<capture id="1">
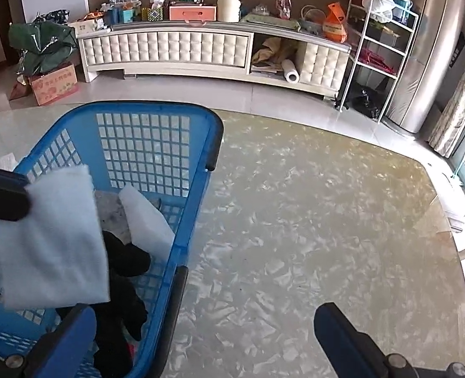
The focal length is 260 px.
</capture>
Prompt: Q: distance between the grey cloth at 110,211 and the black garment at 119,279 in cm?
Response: ~15.3 centimeters

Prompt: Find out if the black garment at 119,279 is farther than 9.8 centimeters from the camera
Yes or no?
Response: yes

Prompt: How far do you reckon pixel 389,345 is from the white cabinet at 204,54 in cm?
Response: Best guess: 159.5 centimeters.

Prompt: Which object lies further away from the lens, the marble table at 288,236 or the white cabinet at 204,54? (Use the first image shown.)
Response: The white cabinet is more distant.

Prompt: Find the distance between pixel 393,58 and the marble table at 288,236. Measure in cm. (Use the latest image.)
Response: It's about 164.5 centimeters.

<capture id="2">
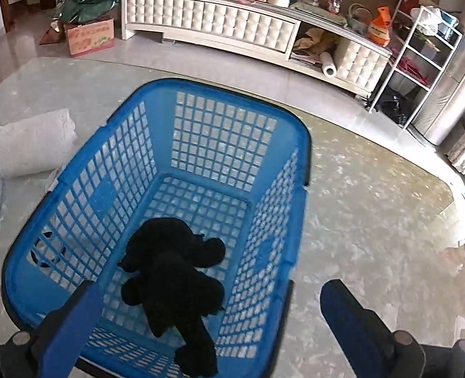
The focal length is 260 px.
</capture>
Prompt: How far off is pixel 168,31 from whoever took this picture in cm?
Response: Close to 142.0 centimeters.

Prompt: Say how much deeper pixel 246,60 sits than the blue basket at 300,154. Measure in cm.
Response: About 127.8 centimeters.

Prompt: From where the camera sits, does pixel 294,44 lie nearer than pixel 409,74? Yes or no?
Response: no

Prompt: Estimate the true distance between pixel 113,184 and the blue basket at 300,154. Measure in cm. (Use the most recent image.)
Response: Around 17.4 centimeters.

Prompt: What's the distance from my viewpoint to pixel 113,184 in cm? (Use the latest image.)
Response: 23.1 centimeters or so.

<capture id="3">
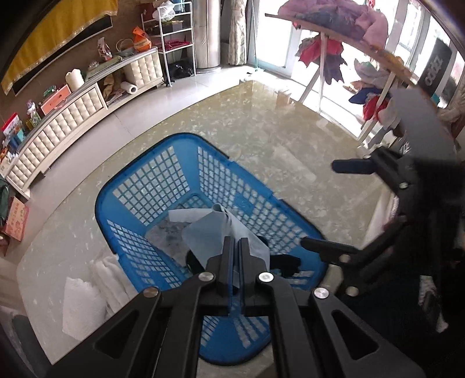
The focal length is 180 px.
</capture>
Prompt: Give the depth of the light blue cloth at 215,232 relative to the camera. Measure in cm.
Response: Looks like 13.0 centimeters.

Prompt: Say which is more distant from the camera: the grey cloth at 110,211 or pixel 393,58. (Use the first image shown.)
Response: Pixel 393,58 is further.

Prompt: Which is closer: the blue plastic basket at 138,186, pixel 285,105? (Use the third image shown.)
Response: I'd say the blue plastic basket at 138,186.

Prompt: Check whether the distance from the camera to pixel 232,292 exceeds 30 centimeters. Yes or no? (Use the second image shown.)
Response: no

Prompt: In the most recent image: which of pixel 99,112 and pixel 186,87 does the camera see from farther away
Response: Pixel 186,87 is the farther one.

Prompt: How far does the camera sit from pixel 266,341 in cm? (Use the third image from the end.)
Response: 22.5 centimeters or so.

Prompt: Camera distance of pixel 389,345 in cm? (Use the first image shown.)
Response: It's about 22.7 centimeters away.

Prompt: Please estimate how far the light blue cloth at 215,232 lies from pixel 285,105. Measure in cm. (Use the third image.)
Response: I'd say 51.9 centimeters.

